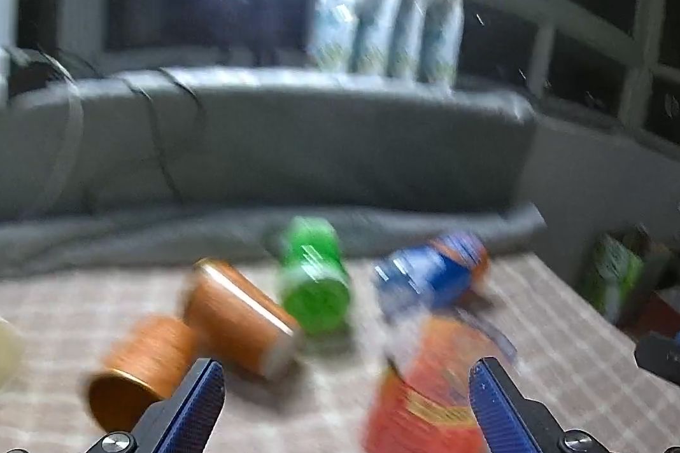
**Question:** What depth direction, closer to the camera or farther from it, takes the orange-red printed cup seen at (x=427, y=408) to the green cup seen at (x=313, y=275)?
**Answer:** farther

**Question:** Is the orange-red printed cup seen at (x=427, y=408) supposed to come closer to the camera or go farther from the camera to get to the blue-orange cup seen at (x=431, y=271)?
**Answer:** farther

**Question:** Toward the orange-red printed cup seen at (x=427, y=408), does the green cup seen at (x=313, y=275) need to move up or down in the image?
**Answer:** down

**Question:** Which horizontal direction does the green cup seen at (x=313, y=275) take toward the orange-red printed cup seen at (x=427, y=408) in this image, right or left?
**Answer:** right

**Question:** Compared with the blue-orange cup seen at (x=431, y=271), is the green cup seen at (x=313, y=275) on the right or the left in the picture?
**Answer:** left

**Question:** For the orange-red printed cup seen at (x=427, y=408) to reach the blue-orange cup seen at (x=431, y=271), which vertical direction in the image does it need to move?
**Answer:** up

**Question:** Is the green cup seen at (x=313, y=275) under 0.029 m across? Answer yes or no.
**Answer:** no

